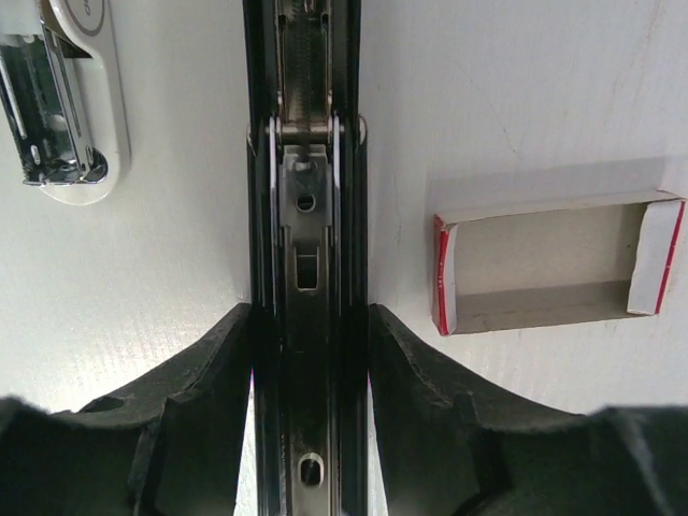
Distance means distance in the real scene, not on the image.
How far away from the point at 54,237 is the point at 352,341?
9.6 cm

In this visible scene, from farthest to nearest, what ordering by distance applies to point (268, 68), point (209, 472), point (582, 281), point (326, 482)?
point (582, 281)
point (326, 482)
point (268, 68)
point (209, 472)

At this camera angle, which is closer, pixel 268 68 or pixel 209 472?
pixel 209 472

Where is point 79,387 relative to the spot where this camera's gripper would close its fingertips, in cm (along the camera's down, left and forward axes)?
(2.9, 8.4, 1.0)

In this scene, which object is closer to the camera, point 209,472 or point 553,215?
point 209,472

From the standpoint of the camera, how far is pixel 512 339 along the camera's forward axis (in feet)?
0.523

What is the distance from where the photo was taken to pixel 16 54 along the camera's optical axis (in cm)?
10.0

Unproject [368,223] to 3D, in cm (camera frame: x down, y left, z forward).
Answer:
(-1.0, -0.7, 13.9)

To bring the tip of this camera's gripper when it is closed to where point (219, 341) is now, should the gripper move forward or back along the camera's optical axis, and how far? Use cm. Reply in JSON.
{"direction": "back", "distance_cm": 4.3}

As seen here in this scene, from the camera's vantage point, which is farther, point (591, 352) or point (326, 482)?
point (591, 352)

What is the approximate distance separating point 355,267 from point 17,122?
9.1 centimetres

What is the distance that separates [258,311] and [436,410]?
6.8 centimetres

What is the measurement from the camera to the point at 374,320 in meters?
0.128

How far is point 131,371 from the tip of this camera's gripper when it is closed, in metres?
0.068

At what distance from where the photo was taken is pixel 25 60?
3.98 inches

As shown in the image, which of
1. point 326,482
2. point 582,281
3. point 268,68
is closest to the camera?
point 268,68

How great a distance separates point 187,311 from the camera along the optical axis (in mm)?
148

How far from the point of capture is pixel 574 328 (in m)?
0.159

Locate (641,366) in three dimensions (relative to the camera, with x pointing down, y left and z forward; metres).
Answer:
(0.038, -0.104, 0.167)

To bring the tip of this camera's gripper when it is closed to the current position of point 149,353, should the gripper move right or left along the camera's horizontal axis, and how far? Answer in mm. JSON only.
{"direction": "left", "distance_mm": 56}

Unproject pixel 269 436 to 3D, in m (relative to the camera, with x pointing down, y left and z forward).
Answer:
(0.050, 0.021, 0.128)

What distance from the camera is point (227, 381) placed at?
96 millimetres

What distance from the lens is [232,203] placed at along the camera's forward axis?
0.441 ft

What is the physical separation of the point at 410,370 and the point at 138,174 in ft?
0.307

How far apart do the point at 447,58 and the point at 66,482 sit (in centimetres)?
12.1

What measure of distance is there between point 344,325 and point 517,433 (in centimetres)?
8.4

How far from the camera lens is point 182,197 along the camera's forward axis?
0.133 metres
